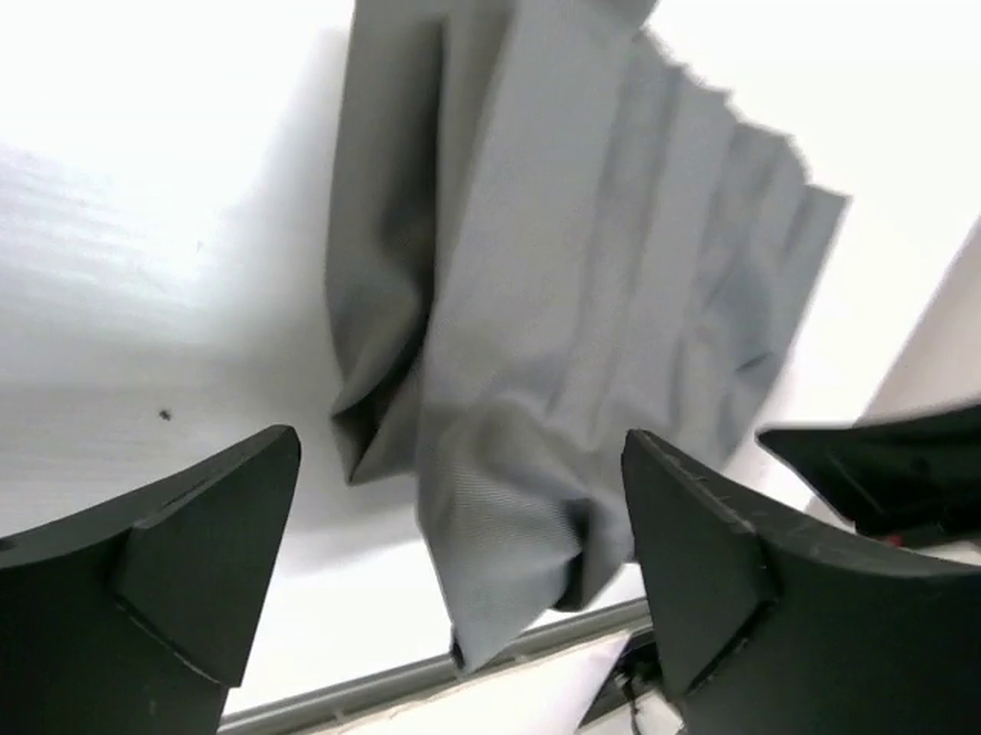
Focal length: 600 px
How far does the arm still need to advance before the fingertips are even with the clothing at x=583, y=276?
7.5 centimetres.
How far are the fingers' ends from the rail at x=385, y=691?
26.8 centimetres.
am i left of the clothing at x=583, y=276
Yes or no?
Yes.
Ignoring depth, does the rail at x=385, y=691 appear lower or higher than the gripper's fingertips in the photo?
Lower.
